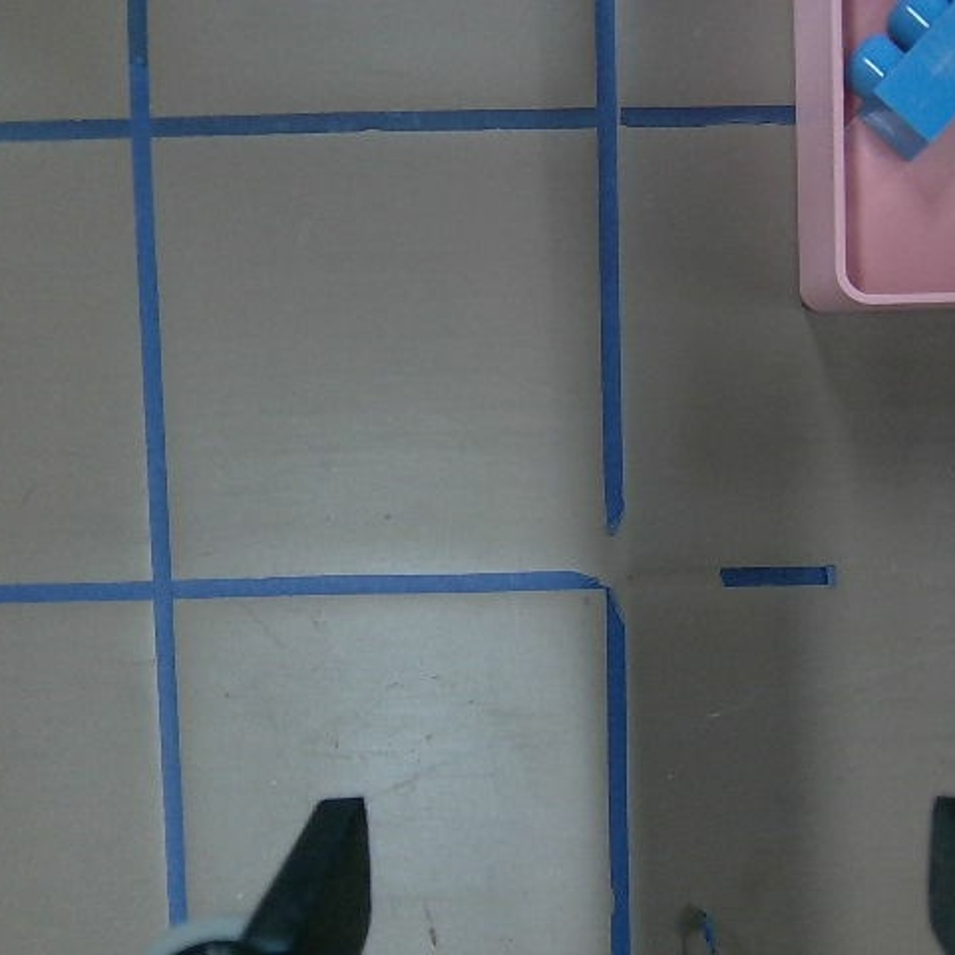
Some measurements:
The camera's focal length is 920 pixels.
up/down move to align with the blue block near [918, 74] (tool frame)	Up: 21.8 cm.
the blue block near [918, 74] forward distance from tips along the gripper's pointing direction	30.5 cm.
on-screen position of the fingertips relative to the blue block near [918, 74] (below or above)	Below.
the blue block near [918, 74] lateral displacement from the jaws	Right: 14.4 cm.
